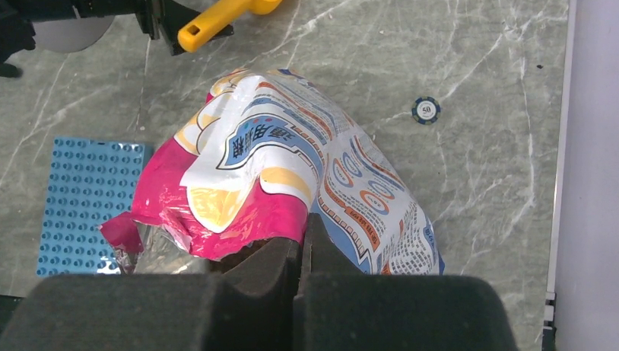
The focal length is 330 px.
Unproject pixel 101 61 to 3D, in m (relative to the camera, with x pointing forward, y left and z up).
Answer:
(0.484, 0.303, 0.166)

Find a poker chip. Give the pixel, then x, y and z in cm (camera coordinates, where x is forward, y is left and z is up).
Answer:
[425, 110], at (46.1, -16.4, 9.1)

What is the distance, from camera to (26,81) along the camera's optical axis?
19.15 inches

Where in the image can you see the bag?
(293,154)

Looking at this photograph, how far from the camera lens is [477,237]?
0.450 meters

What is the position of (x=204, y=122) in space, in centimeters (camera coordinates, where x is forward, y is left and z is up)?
(20.4, 6.5, 3.3)

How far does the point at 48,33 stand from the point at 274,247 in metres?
0.545

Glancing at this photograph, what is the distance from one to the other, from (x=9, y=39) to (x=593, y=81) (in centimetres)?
67.8

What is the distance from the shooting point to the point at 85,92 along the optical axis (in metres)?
0.482

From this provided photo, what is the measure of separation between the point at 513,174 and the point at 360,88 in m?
0.247

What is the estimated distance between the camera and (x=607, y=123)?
0.421m

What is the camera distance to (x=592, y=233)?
1.392 ft

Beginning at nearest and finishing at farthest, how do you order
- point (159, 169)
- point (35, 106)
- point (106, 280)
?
point (106, 280)
point (159, 169)
point (35, 106)

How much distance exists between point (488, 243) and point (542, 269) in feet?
0.273

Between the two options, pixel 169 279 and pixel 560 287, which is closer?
pixel 169 279

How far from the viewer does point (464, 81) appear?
46.4 cm

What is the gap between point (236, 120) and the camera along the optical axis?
19.4 centimetres

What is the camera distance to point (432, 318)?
0.030 metres
